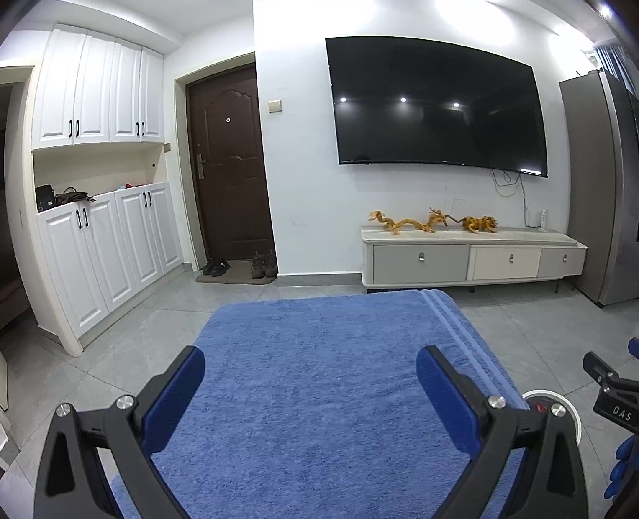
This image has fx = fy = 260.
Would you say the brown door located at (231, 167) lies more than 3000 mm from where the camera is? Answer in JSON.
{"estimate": false}
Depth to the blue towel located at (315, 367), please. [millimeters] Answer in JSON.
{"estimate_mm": 406}
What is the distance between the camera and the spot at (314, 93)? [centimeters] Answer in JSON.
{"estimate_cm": 139.4}
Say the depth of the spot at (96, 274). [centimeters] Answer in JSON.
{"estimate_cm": 126.4}
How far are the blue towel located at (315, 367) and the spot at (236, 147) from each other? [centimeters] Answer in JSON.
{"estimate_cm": 227.9}
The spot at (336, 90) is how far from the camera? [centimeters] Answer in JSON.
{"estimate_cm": 130.2}
